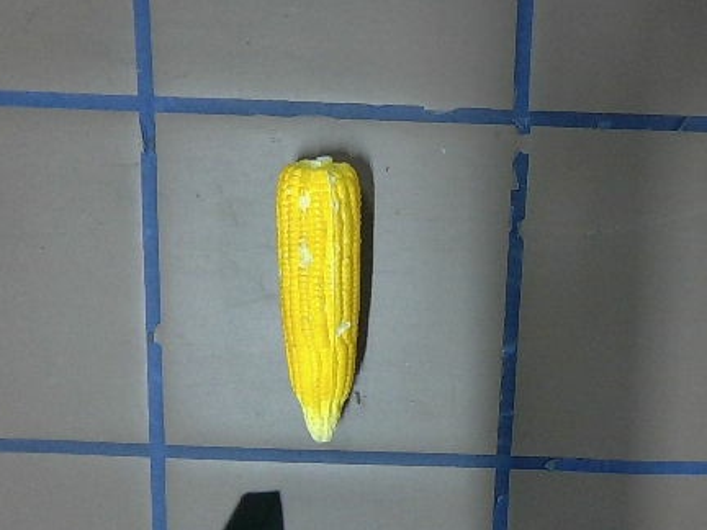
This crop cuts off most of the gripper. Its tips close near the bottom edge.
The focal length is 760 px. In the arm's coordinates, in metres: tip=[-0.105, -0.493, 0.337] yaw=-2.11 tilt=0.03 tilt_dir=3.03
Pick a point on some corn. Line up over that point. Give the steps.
Corn: at (319, 192)
Spot straight below the gripper: (465, 248)
Gap right in the image ≈ -0.085 m
Gap up in the image ≈ 0.043 m
Image right, in the arm's axes = (cos(yaw), sin(yaw)) = (cos(-2.11), sin(-2.11)) = (-0.513, -0.858)
Image up, in the arm's axes = (-sin(yaw), cos(yaw)) = (0.858, -0.513)
Move = gap right · image right + gap up · image up = -0.085 · (-0.513, -0.858) + 0.043 · (0.858, -0.513) = (0.080, 0.051) m
Target = tip + move = (-0.105, -0.493) + (0.080, 0.051) = (-0.025, -0.442) m
Distance to move = √(0.080² + 0.051²) = 0.095 m
Lined up before the move (within 0.02 m)? 0.095 ≥ 0.02, so no
